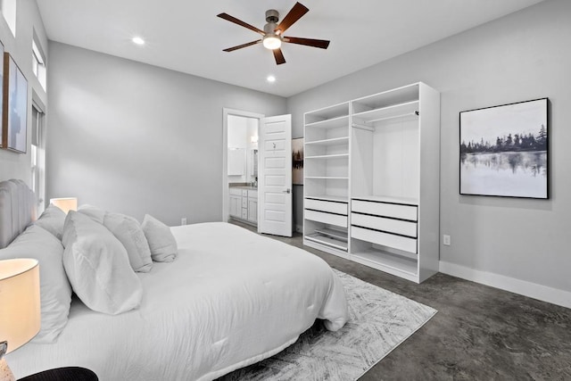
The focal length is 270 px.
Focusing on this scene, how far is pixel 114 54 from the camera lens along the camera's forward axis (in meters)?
3.64

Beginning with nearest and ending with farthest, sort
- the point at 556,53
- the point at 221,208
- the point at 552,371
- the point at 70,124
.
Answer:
the point at 552,371, the point at 556,53, the point at 70,124, the point at 221,208

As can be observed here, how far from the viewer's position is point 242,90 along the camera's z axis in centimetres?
491

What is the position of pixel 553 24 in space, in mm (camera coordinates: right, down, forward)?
(2476, -1533, 2471)

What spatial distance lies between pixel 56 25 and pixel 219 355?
3801mm

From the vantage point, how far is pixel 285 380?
1524 mm

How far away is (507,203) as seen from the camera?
276 cm

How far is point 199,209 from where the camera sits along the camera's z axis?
4469 mm

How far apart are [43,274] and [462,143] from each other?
12.1 feet

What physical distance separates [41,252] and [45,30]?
3.28 meters

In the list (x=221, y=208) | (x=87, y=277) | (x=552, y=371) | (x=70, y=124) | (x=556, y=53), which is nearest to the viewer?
(x=87, y=277)

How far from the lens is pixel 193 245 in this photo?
2.23 meters

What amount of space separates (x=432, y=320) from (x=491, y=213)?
4.84ft

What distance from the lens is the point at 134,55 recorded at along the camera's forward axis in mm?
3664

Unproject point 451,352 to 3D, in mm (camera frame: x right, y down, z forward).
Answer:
(1110, 1090, 1795)

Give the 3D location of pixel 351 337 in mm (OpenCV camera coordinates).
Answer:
(474, 1064, 1934)

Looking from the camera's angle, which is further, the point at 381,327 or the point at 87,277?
the point at 381,327

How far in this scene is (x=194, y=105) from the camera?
4.35m

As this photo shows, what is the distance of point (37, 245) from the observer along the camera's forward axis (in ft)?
3.94

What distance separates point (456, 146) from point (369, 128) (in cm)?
116

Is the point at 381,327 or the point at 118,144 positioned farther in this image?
the point at 118,144

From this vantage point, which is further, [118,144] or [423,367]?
[118,144]

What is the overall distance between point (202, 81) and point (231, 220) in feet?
12.0
